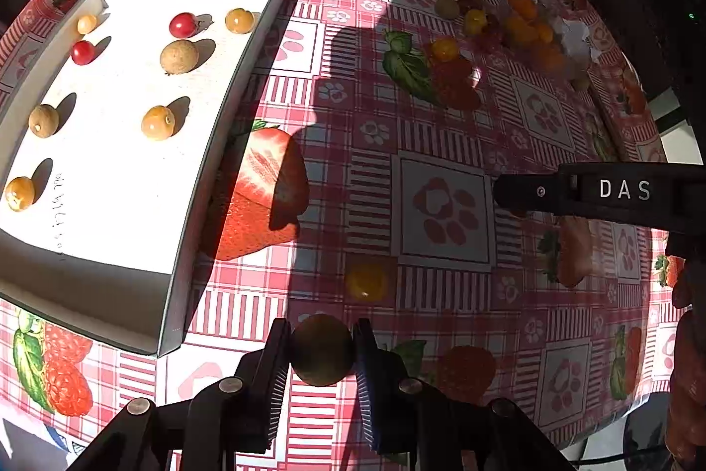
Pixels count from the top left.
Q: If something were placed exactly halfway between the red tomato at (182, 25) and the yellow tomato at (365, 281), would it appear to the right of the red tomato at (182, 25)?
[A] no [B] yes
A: B
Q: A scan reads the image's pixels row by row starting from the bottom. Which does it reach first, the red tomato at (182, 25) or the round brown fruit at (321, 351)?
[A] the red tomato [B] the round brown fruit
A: B
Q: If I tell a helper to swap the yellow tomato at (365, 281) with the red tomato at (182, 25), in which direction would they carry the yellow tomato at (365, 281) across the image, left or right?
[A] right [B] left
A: B
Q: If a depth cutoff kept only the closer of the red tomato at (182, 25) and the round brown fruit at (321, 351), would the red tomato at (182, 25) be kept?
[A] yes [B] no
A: B
